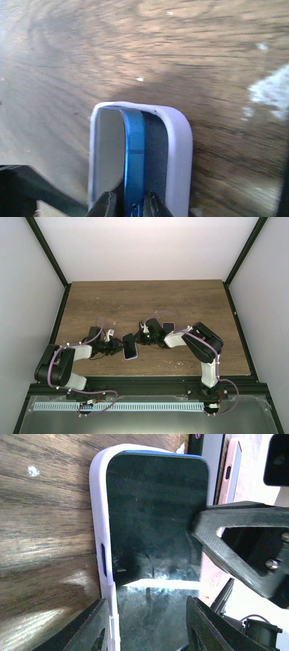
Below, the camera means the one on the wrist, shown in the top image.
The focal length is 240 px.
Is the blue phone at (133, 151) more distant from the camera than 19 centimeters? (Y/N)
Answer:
N
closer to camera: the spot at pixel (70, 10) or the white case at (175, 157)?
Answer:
white case at (175, 157)
